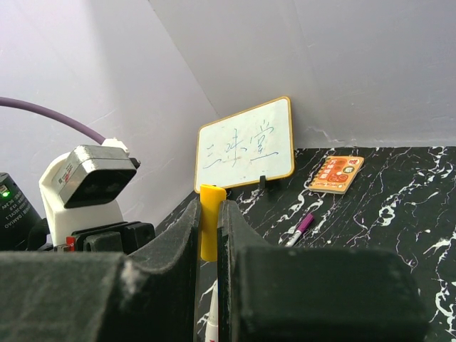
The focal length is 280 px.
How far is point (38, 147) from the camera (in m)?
0.65
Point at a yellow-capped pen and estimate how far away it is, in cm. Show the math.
Pixel: (212, 195)
Edge pixels: (213, 186), (213, 261)
Size in the image = 261 - 186 = 75 px
True size: about 4.0 cm
Depth = focal length * true size / size in the image = 280 * 4.0 / 75 = 14.9 cm
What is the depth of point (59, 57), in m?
0.67
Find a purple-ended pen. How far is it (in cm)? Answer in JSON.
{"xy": [306, 222], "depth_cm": 50.0}
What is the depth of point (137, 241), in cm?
20.9
